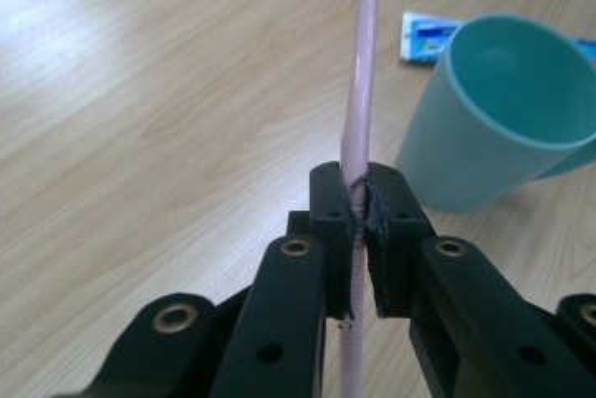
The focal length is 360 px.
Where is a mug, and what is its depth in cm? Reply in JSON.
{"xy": [520, 118], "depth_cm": 22.8}
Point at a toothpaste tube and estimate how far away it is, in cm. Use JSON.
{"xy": [427, 29], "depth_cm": 30.9}
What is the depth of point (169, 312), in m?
0.062
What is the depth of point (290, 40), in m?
0.294
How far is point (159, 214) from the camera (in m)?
0.221
